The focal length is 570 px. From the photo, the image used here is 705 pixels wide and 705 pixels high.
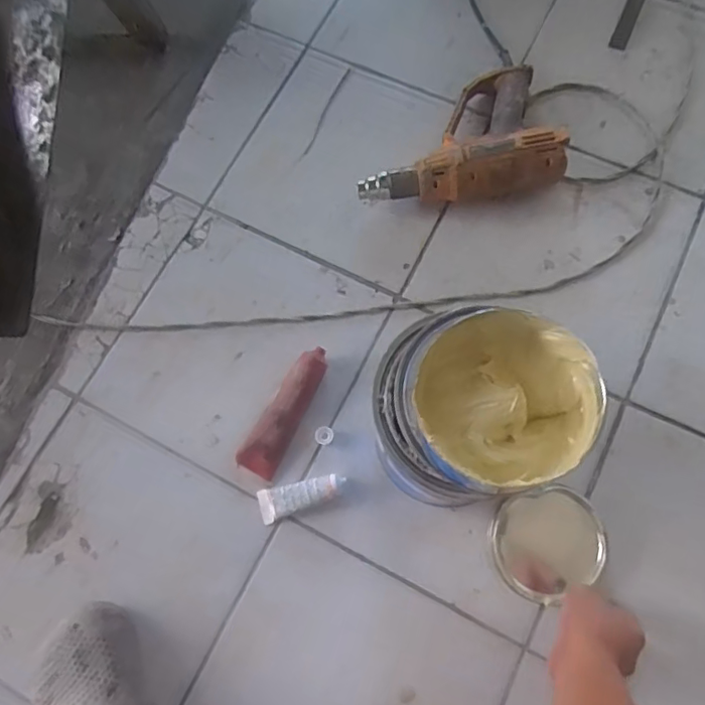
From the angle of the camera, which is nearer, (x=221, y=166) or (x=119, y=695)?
(x=119, y=695)

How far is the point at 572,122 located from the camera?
81.5 cm

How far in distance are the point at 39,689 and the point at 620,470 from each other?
0.678 metres

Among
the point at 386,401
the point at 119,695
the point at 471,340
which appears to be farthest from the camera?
the point at 119,695

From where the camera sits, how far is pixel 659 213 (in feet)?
2.507

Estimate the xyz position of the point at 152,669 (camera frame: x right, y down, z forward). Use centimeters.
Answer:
(-21.7, 34.4, 62.2)

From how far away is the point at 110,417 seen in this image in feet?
2.373

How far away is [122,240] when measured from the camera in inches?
31.32

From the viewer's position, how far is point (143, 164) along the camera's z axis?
2.735ft

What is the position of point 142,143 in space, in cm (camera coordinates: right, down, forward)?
(-31.0, -30.9, 84.5)

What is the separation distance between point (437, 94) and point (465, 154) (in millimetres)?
194

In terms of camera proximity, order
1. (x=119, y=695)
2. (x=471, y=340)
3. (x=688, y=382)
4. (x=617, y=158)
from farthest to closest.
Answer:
1. (x=617, y=158)
2. (x=688, y=382)
3. (x=119, y=695)
4. (x=471, y=340)

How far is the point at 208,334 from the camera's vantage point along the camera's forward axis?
0.747 meters

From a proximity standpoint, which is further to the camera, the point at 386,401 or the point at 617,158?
the point at 617,158

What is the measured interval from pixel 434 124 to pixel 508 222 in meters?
0.192

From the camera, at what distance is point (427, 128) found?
837mm

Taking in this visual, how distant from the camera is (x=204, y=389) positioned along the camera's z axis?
0.726 m

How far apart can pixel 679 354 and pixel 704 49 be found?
482 mm

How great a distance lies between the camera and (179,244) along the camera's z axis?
788 millimetres

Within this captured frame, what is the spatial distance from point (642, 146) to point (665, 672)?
658 millimetres

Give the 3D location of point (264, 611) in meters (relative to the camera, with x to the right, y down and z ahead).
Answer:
(-0.100, 0.294, 0.650)

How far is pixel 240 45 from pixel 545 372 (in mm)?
746

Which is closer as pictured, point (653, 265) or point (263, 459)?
point (263, 459)
